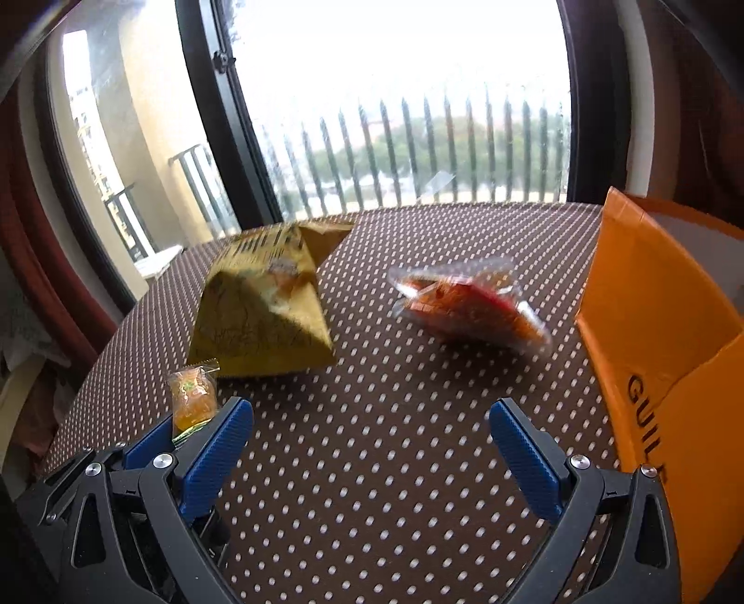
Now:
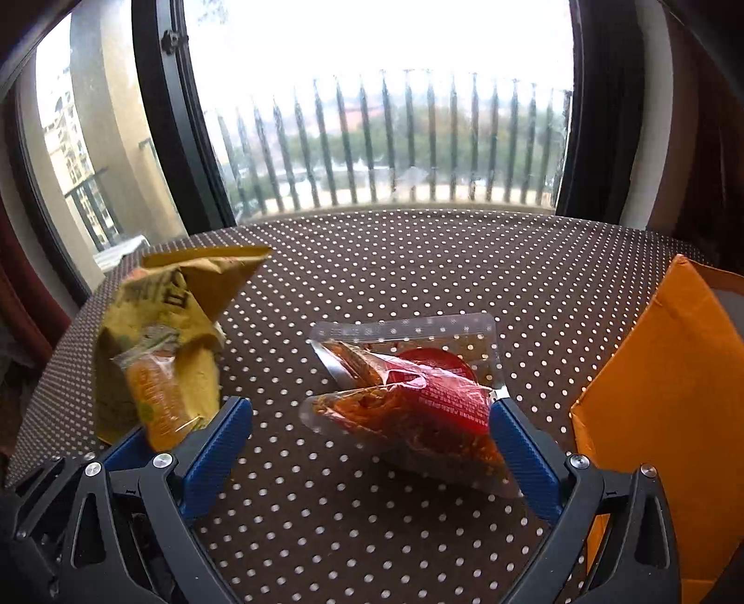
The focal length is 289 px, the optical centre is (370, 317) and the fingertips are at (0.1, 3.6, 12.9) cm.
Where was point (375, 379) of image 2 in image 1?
[442, 282]
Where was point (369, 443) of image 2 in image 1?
[441, 324]
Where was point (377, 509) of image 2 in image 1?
[449, 378]
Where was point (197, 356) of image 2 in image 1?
[305, 286]
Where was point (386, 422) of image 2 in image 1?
[452, 304]
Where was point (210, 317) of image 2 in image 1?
[314, 261]
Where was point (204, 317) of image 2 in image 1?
[311, 259]
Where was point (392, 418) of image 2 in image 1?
[455, 302]
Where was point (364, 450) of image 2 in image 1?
[435, 342]
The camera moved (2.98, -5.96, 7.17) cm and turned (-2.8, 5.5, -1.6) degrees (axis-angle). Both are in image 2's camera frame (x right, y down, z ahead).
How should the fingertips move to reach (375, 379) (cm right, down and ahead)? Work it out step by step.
Same point in image 1: (442, 282)
Lens distortion: small
With the camera's turn undone = (442, 282) rotated by (2.8, -5.5, 1.6) degrees = (415, 270)
Shift in y = 270 - 379 = -109 px
Pixels from centre = 270 - 317 = -47 px
Depth = (focal length * move down - pixels from centre * move ahead) / shift = (289 * (-5.96) - (-47) * 7.17) / (-109) = (-1722.44 - (-336.99)) / (-109) = -1385.45 / (-109) = 12.7 cm
Right of the camera = (x - centre x) * depth / focal length = (375 - 370) * 12.7 / 289 = 0.2 cm
Down from the camera = (y - centre y) * depth / focal length = (379 - 317) * 12.7 / 289 = 2.7 cm
From the fingertips = (right, down, depth) - fingertips = (0.2, 2.7, 12.7) - (0.1, 3.6, 12.9) = (0.1, -0.9, -0.2) cm
Between the fingers? yes
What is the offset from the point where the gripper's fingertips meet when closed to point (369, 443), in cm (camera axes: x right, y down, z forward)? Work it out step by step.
Same point in image 1: (441, 324)
Lens distortion: small
With the camera's turn undone = (441, 324) rotated by (2.8, -5.5, 1.6) degrees = (412, 311)
Shift in y = 311 - 443 = -132 px
Pixels from centre = 311 - 317 = -6 px
Depth = (focal length * move down - pixels from centre * move ahead) / shift = (289 * (-5.96) - (-6) * 7.17) / (-132) = (-1722.44 - (-43.02)) / (-132) = -1679.42 / (-132) = 12.7 cm
Right of the camera ≈ 0.0 cm
Down from the camera ≈ 5.9 cm
From the fingertips = (right, down, depth) - fingertips = (0.0, 5.9, 12.7) - (0.1, 3.6, 12.9) = (-0.1, 2.3, -0.2) cm
Between the fingers? no
